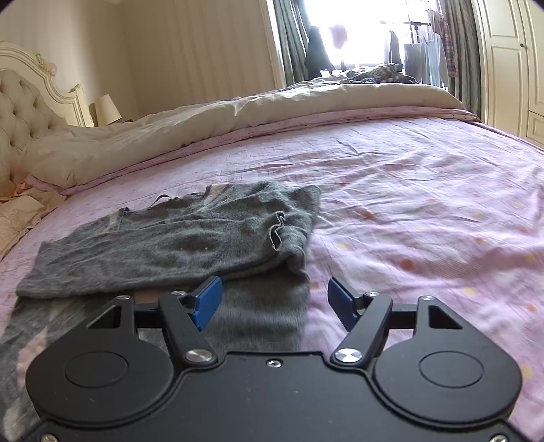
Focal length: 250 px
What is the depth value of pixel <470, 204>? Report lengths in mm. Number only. 231
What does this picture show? It shows a bedroom where a black gripper with blue tips faces a grey garment lying on a bed with a pink patterned sheet.
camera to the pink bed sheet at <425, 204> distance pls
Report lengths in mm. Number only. 250
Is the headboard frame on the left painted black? No, the headboard frame is gold and cream.
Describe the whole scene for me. A grey garment lies loosely folded on a bed with a pale pink patterned sheet, and a cream cover is bunched up along the far side. A tufted headboard with a gold frame is on the left, and a bright window with clothes hanging near it is in the background. The black gripper fingers with blue tips show at the bottom of the frame.
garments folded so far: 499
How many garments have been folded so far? 499 garments have been folded so far.
